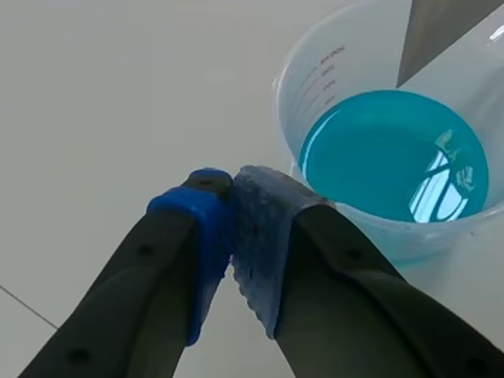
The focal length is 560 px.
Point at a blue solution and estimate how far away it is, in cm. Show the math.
Location: (391, 154)
Edges: (312, 126), (489, 185)
Size in the image = √((489 - 312)² + (185 - 126)²) = 187 px
Real size ≈ 7.9 cm
Depth = focal length × real size / size in the image = 560 × 7.9 / 187 = 23.7 cm
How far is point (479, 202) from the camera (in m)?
0.23
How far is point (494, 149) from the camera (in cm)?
22.9
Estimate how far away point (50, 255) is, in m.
0.28
